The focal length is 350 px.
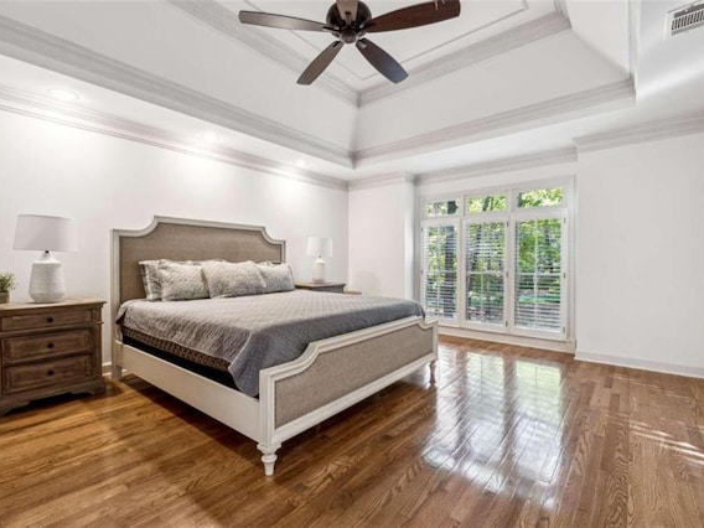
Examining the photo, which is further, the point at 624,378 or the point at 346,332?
the point at 624,378

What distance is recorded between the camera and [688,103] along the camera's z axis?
3295mm

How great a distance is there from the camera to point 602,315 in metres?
4.00

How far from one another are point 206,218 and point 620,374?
4718mm

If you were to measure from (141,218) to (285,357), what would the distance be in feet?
8.35

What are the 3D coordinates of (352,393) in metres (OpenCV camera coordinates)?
(0.00, 0.90, 2.44)

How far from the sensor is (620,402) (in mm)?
2876

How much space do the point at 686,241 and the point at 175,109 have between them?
508 centimetres

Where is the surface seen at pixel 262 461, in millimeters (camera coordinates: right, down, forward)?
(-505, 1106, 1943)

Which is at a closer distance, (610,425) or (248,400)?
(248,400)

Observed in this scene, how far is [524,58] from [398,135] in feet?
5.41

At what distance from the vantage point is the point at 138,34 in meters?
2.64

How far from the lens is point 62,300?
276 cm

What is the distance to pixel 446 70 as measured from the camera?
377 centimetres

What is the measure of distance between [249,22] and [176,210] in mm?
2247

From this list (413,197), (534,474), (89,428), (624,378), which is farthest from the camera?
(413,197)

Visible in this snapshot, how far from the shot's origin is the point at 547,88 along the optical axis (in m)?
3.50

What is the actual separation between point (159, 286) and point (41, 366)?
102cm

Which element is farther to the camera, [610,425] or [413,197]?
[413,197]

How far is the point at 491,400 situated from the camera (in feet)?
9.43

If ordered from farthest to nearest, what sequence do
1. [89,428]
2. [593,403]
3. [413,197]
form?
[413,197] → [593,403] → [89,428]

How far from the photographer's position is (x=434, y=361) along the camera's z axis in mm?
3434

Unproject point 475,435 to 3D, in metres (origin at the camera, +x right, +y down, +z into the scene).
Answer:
(0.80, 1.12, 2.30)
